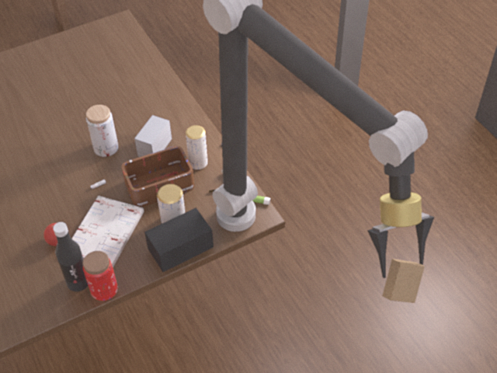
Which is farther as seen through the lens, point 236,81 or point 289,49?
point 236,81

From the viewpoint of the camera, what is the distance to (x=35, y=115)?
2.322 meters

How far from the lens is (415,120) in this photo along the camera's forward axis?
1.514 metres

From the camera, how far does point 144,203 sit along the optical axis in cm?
207.5

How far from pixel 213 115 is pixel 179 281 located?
0.883 meters

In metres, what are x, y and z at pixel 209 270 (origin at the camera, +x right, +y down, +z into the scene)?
(-0.148, 0.315, 2.850)

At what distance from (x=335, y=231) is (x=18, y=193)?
1.302m

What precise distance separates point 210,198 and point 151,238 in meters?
0.250

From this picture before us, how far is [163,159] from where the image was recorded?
7.029ft

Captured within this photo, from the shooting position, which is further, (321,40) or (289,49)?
(321,40)

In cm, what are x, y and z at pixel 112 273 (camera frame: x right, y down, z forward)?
(-33.3, 21.3, 184.3)

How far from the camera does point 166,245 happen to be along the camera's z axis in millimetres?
1903

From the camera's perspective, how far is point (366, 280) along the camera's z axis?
2.809 metres

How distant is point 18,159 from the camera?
2205 mm

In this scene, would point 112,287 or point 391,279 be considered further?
point 112,287

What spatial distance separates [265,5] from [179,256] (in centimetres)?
226.2

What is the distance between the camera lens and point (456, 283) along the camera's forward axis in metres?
2.797
